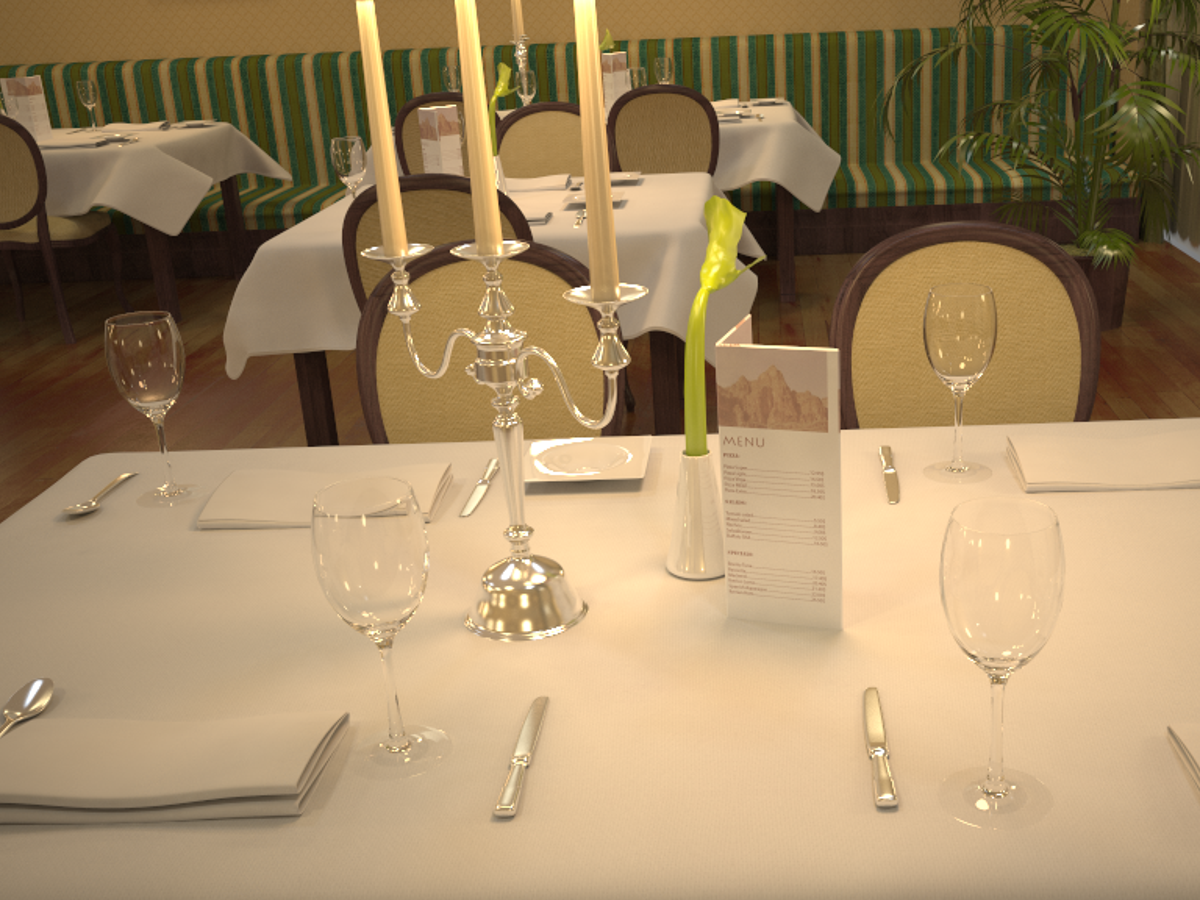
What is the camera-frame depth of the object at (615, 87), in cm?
609.1
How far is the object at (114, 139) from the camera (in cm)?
604.8
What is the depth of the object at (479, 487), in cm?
171.5
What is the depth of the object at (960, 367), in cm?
166.8
